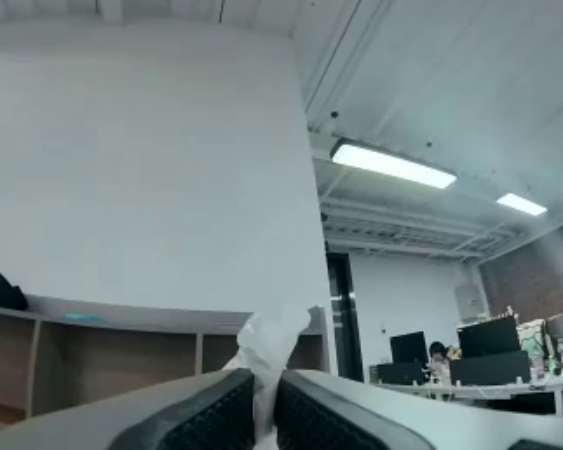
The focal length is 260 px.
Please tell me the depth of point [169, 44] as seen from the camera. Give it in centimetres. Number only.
100.9
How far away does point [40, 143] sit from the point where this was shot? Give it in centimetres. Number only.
60.4
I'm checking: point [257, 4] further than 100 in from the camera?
No.
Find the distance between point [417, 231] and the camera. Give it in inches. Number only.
141.5
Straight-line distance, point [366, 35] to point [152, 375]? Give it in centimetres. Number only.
190.1
